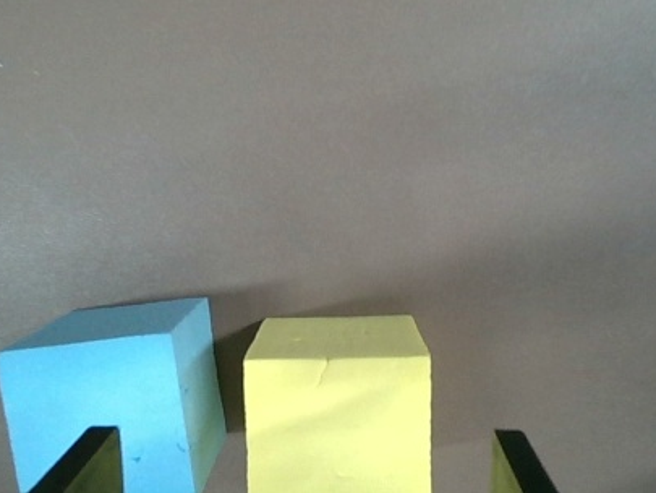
Checking: how far is the light blue block at <115, 401> from my camera right now?

That's 0.210m.

Find the depth of the spot at <4, 359>.

About 0.210m from the camera.

Is the distance from the camera to the yellow block at <337, 425> greater than the distance to the spot at <190, 135>? Return a boolean.

False

Which lies at a shorter distance from the camera: the spot at <339, 420> or the spot at <454, 401>?

The nearer one is the spot at <339, 420>.

In this image, is the spot at <499, 357> over 0.21m away from the camera? Return a boolean.

True

Does the spot at <506, 286> lie beyond 0.6m of the camera? Return a boolean.

False

Depth reading at the spot at <91, 218>?

0.262m.

